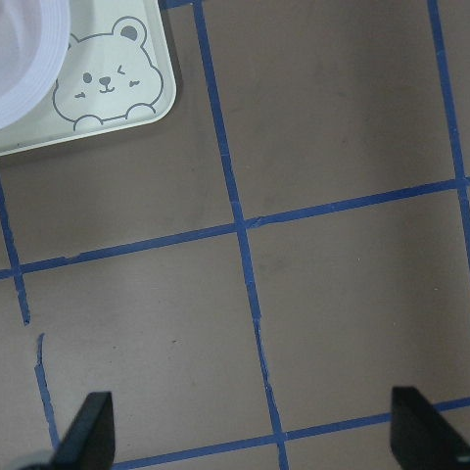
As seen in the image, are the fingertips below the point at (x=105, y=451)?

No

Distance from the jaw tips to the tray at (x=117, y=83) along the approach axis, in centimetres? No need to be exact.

Around 33 centimetres

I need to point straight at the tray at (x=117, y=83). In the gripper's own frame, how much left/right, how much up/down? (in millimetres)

Left 114 millimetres, up 178 millimetres

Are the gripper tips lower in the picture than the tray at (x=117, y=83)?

Yes

